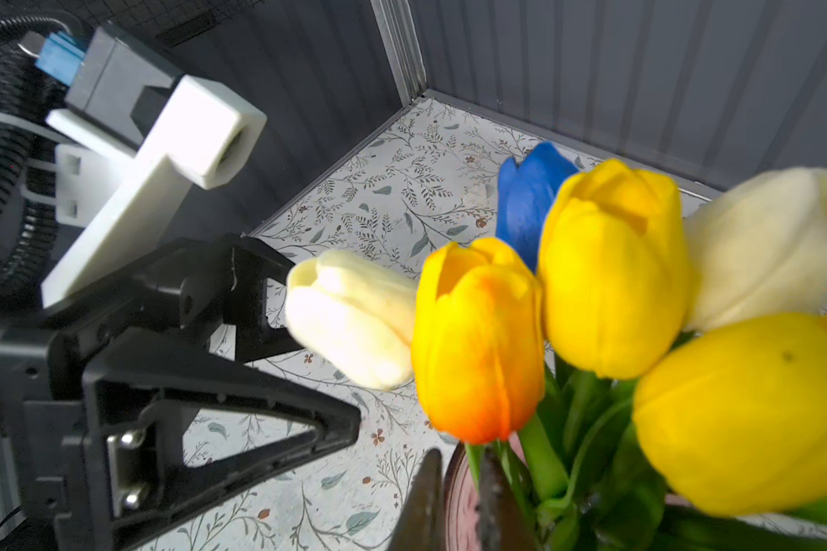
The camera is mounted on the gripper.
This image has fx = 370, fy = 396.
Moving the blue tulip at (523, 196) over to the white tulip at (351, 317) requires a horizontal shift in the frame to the left.
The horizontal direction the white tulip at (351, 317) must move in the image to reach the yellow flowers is right.
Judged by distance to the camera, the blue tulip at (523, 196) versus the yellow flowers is farther.
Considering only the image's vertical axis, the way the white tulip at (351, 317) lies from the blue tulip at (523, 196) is down.
